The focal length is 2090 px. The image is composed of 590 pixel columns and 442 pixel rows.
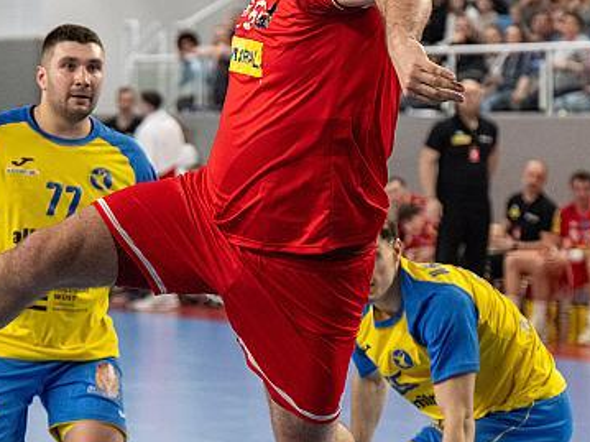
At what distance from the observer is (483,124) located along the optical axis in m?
17.7

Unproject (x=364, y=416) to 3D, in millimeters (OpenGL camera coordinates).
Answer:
(242, -687, -7367)

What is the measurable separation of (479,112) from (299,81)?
1246cm

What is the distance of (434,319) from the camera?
6756 millimetres

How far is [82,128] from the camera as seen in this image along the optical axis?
24.5 feet

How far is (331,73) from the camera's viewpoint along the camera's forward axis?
18.7 feet

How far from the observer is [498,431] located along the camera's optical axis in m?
7.28

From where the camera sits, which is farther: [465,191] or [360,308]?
[465,191]

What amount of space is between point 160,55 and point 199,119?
169cm

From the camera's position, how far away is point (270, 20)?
5790 mm

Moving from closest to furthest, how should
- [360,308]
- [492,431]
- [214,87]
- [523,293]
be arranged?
[360,308] → [492,431] → [523,293] → [214,87]

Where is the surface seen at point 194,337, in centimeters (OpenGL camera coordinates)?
(-85, -99, -1776)

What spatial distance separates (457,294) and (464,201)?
1058cm

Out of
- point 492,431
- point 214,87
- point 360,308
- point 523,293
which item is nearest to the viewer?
point 360,308

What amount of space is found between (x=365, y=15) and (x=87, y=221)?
3.13 feet

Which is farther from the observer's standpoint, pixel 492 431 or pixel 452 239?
pixel 452 239

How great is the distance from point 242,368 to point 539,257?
2.90 meters

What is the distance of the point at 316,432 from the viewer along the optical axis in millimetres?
6032

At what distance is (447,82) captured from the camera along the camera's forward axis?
4707mm

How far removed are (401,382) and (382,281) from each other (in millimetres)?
497

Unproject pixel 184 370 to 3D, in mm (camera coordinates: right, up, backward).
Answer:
(-804, -1093, -15273)

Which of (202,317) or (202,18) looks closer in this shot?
(202,317)

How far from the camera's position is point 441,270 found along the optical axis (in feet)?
23.3
